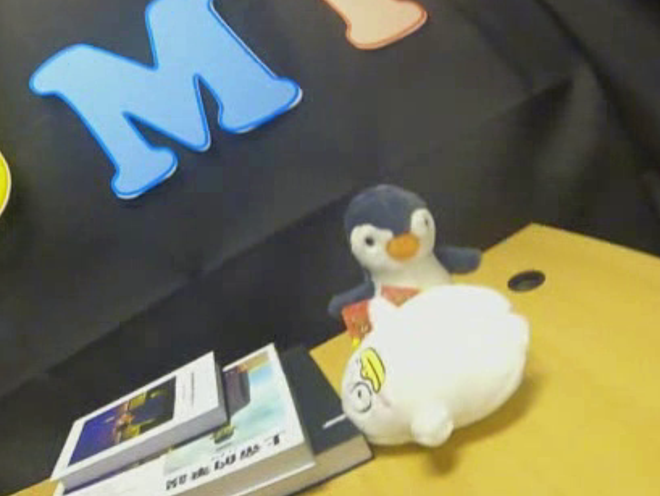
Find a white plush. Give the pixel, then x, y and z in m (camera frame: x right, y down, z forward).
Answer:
[436,364], at (0.101, 0.109, 0.467)

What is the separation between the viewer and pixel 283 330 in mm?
854

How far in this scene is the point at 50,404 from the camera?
2.540 ft

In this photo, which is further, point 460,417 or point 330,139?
point 330,139

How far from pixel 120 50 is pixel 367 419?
70.2 centimetres

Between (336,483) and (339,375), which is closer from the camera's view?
(336,483)

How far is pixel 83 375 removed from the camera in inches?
30.96

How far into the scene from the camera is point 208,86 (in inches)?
31.36

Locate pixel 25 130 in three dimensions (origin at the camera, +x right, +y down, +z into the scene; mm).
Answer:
(-454, -243, 739)

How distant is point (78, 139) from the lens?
0.761m

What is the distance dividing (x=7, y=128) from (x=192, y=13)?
37.6cm

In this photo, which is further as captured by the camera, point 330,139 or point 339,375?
point 330,139

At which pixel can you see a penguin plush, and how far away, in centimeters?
[392, 243], 59.5 centimeters

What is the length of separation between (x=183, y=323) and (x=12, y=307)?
29.2cm

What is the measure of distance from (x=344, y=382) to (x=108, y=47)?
0.666 metres

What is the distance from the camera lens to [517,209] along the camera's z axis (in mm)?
886

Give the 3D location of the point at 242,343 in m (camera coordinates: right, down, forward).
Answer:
(-0.141, 0.177, 0.843)

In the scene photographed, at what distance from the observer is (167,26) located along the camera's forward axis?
77.5 cm

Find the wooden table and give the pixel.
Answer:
[586,490]

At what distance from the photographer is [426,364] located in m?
0.470
